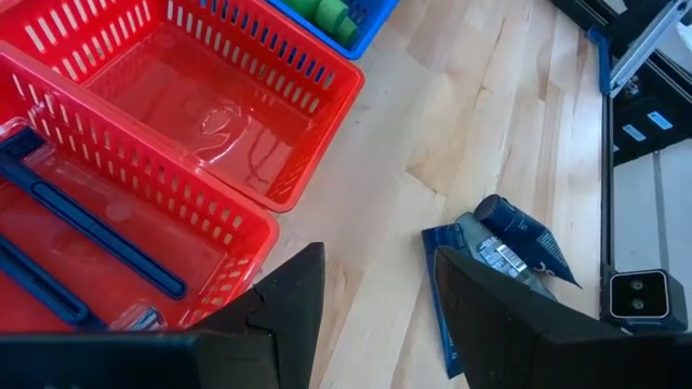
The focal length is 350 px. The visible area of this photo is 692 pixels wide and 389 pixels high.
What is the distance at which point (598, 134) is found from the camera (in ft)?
1.446

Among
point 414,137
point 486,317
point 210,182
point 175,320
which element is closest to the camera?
point 486,317

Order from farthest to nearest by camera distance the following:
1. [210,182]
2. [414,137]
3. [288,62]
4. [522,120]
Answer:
[522,120] → [414,137] → [288,62] → [210,182]

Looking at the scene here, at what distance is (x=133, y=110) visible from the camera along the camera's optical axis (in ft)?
0.688

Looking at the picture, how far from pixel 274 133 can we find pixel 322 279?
0.165 meters

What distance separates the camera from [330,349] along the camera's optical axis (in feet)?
0.697

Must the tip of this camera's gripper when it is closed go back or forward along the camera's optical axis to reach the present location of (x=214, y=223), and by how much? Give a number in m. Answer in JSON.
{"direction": "forward", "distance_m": 0.076}

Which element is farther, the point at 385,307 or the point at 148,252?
the point at 385,307

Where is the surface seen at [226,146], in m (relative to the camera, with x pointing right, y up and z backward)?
(-0.080, 0.034, -0.228)

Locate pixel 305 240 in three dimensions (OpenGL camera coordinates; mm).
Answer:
(-29, -28, -230)

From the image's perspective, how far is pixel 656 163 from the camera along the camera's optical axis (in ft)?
7.826

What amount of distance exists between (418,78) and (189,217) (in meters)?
0.244

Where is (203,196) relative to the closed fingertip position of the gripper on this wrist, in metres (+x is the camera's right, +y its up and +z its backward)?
(-0.079, 0.020, -0.057)

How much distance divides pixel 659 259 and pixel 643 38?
6.969 ft

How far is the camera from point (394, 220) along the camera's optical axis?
0.264 m

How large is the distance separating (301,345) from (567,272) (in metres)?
0.280

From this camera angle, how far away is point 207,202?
0.170m

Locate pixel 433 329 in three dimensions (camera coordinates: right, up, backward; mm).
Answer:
(59, -93, -247)

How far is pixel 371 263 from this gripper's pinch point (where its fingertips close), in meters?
0.137

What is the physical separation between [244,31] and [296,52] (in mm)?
36

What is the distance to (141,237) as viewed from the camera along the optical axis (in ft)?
0.617

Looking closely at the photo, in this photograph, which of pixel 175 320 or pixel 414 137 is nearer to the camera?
pixel 175 320

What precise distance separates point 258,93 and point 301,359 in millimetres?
213

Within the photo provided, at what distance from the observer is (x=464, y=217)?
274 mm

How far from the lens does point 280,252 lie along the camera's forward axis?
0.723 feet

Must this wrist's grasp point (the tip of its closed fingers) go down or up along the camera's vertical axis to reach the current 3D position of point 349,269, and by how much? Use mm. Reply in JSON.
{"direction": "down", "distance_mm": 29}

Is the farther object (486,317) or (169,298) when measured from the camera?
(169,298)
